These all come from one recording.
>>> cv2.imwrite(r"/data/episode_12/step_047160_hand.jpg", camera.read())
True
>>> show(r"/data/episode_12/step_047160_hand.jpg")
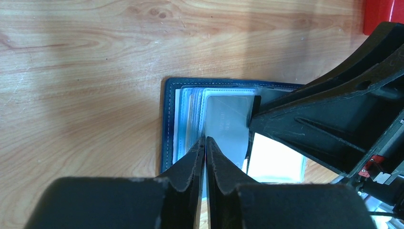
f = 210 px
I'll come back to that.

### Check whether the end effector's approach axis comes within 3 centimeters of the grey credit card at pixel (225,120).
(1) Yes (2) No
(1) Yes

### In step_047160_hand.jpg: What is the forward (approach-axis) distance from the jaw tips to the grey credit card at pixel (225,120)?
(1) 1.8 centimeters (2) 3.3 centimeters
(1) 1.8 centimeters

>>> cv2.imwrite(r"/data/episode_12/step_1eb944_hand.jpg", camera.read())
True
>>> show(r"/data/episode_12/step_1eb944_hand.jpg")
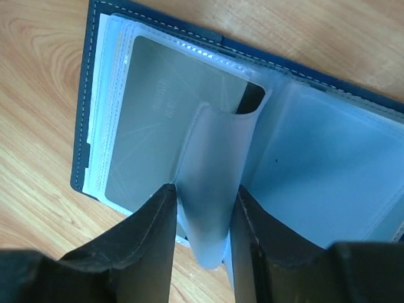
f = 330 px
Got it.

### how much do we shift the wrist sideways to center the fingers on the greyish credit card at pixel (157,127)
Left 1.3 centimeters

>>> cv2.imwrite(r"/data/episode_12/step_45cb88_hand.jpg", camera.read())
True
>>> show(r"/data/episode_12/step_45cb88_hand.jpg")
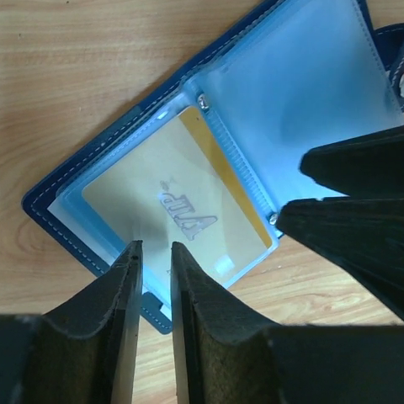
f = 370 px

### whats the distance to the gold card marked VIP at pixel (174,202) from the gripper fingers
2.1 centimeters

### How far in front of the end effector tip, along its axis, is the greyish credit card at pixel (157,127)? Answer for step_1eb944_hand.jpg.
1.5 centimeters

